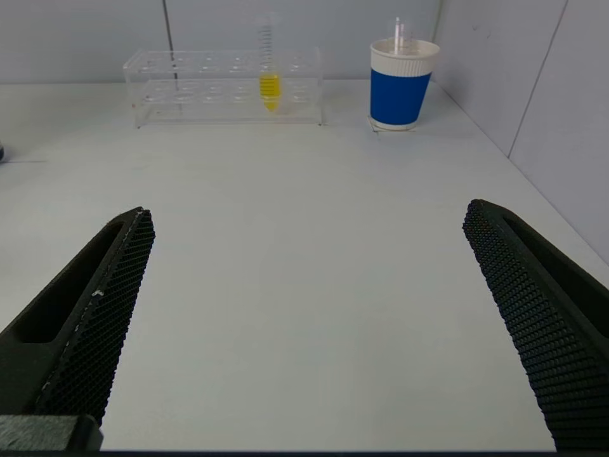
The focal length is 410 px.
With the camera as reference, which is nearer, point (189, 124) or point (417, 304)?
point (417, 304)

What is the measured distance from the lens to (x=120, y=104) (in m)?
0.570

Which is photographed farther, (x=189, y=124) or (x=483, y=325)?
(x=189, y=124)

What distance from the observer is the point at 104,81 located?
64.8 cm

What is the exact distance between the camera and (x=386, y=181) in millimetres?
417

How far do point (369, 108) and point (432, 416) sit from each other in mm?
435

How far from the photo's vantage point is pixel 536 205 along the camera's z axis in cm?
39.0

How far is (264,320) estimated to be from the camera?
271 mm

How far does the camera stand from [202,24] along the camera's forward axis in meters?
0.607

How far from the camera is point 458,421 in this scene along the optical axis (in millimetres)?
222

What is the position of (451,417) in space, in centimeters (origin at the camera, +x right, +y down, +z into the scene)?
(7.8, 10.1, 22.3)

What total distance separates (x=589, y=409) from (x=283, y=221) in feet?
0.964

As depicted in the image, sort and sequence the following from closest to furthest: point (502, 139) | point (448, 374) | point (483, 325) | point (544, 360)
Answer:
point (544, 360) → point (448, 374) → point (483, 325) → point (502, 139)

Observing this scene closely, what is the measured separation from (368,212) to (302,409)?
196mm

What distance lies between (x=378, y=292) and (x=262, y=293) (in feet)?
0.267

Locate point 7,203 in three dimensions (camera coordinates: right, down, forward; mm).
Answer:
(-279, -24, 368)

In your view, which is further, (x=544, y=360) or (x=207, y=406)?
(x=207, y=406)

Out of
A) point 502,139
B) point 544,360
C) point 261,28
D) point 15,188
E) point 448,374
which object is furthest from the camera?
point 261,28

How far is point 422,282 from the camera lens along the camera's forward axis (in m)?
0.306

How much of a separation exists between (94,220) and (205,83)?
29.5 cm

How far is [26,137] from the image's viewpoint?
482 millimetres

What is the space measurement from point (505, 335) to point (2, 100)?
70.0 centimetres

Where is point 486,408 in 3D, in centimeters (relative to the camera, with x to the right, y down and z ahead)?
(9.9, 9.8, 22.8)
